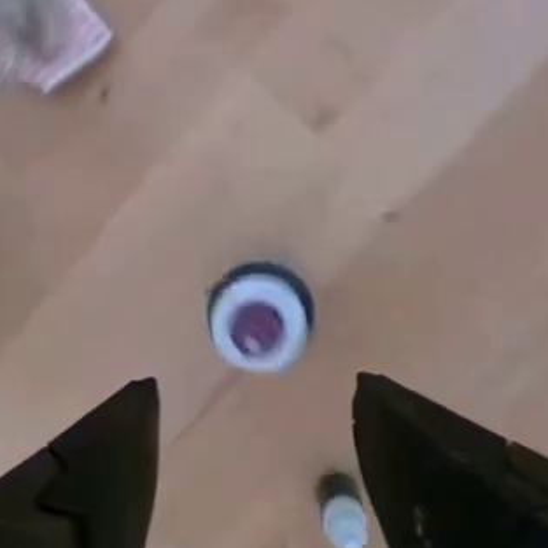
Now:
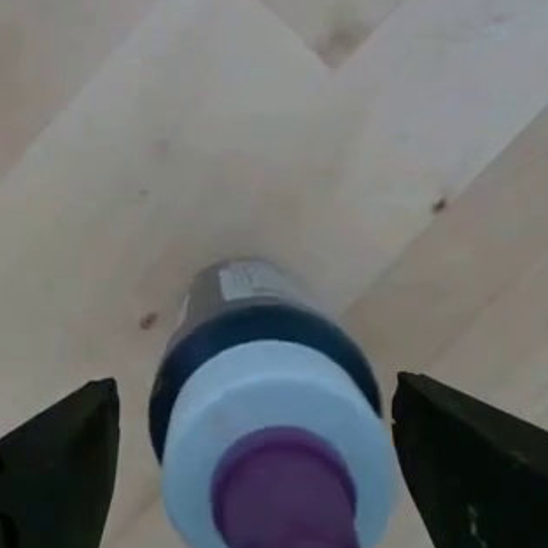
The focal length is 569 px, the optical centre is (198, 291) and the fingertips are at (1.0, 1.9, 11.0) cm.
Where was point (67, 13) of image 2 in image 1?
[162, 109]
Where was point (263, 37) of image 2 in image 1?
[276, 119]
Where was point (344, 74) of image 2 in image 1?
[325, 139]
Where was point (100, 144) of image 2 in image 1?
[181, 186]
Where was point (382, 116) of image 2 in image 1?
[351, 163]
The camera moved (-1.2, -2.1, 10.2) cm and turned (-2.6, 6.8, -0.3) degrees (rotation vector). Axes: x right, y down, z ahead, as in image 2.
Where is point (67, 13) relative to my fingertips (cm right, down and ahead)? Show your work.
Match in image 1: (162, 109)
Lens distortion: small
Without the rotation = (162, 109) rotated by (2.6, -6.8, 0.3) degrees = (93, 77)
Disparity in y = 77 - 13 = 64 px
Pixels from centre = 77 - 291 = -214 px
Depth = (focal length * move down - pixels from centre * move ahead) / disparity = (569 * (-2.1) - (-214) * 10.2) / 64 = (-1194.9 - (-2182.8)) / 64 = 987.9 / 64 = 15.4 cm
Right of the camera = (x - centre x) * depth / focal length = (67 - 198) * 15.4 / 569 = -3.5 cm
Down from the camera = (y - centre y) * depth / focal length = (13 - 291) * 15.4 / 569 = -7.5 cm
Offset = (right, down, depth) - fingertips = (-3.5, -7.5, 15.4) - (1.0, 1.9, 11.0) = (-4.5, -9.4, 4.4) cm
Between the fingers? no
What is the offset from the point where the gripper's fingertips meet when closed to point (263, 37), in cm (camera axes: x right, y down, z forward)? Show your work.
Match in image 1: (276, 119)
Lens distortion: small
Without the rotation = (276, 119) rotated by (2.6, -6.8, 0.3) degrees = (210, 92)
Disparity in y = 92 - 37 = 55 px
Pixels from centre = 92 - 291 = -199 px
Depth = (focal length * move down - pixels from centre * move ahead) / disparity = (569 * (-2.1) - (-199) * 10.2) / 55 = (-1194.9 - (-2029.8)) / 55 = 834.9 / 55 = 15.2 cm
Right of the camera = (x - centre x) * depth / focal length = (263 - 198) * 15.2 / 569 = 1.7 cm
Down from the camera = (y - centre y) * depth / focal length = (37 - 291) * 15.2 / 569 = -6.8 cm
Offset = (right, down, depth) - fingertips = (1.7, -6.8, 15.2) - (1.0, 1.9, 11.0) = (0.7, -8.7, 4.2) cm
Between the fingers? no
